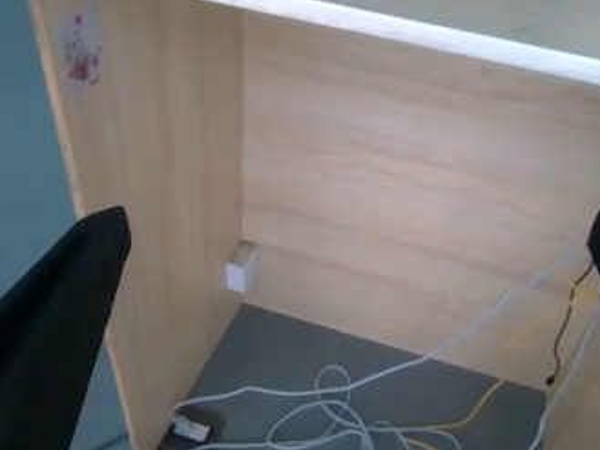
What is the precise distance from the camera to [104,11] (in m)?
0.645

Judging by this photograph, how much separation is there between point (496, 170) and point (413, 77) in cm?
21.5

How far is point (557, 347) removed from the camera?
1.165m

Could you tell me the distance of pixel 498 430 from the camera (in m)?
1.195

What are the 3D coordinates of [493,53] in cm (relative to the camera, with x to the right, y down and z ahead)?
(14.0, -12.4, 43.1)

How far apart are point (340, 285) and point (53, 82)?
0.796m

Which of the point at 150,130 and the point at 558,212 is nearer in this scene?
the point at 150,130

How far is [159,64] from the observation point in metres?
0.775

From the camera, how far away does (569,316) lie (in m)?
1.116

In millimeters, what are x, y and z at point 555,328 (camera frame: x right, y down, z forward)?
(506, 206, 1152)

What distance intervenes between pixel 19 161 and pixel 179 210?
93.8 cm

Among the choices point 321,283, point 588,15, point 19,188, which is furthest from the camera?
point 19,188

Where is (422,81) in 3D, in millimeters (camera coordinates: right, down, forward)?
(194, -226, 942)

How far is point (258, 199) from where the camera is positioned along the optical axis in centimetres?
119.8

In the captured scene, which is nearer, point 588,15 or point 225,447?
point 588,15

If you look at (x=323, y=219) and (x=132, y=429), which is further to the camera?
(x=323, y=219)

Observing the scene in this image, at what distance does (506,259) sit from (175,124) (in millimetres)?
648

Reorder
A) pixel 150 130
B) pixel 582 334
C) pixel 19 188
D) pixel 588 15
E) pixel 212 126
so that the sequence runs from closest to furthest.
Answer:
pixel 588 15 → pixel 150 130 → pixel 212 126 → pixel 582 334 → pixel 19 188

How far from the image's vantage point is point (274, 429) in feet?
3.928

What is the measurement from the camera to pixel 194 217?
40.15 inches

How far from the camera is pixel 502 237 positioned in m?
1.076

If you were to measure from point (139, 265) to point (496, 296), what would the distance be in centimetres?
69.2

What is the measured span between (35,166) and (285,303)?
32.41 inches
